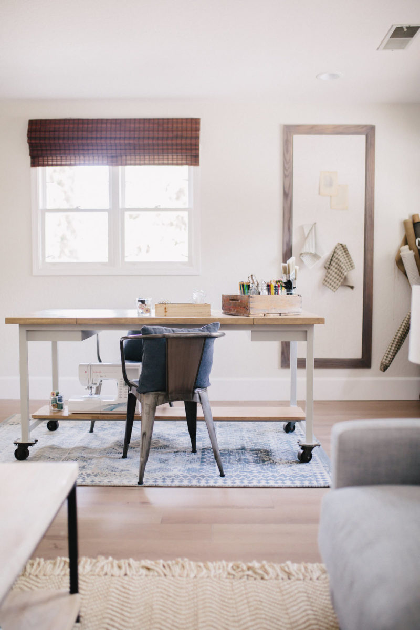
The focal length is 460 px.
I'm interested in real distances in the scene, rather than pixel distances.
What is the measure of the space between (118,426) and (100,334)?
1.04 metres

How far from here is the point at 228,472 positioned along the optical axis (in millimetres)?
2473

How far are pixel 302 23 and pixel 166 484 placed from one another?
2706 millimetres

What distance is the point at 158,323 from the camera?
2551 millimetres

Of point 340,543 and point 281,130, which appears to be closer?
point 340,543

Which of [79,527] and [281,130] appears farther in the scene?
[281,130]

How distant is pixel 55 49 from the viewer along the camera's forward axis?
9.98ft

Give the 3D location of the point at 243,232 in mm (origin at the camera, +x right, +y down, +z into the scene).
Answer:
(295, -721, 4023)

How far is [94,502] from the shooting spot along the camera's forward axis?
6.99 feet

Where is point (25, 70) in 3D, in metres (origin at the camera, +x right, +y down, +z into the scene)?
(-1.35, -1.79, 3.38)

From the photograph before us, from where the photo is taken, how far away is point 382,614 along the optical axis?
901mm

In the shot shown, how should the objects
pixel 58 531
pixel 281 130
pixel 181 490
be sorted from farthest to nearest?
pixel 281 130 → pixel 181 490 → pixel 58 531

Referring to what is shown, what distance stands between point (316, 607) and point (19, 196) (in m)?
3.81

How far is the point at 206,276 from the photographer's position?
4043 mm

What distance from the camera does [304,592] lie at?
1.50 m

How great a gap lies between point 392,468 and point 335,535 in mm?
293

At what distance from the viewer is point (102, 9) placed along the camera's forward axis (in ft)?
8.44

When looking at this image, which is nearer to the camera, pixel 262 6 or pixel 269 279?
pixel 262 6

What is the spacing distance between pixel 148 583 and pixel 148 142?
3.36 m

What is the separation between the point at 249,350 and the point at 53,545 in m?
2.57

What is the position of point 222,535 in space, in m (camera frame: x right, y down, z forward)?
(0.05, 0.89, 1.85)

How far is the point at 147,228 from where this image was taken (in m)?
4.08

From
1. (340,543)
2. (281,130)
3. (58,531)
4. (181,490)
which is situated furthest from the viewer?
(281,130)
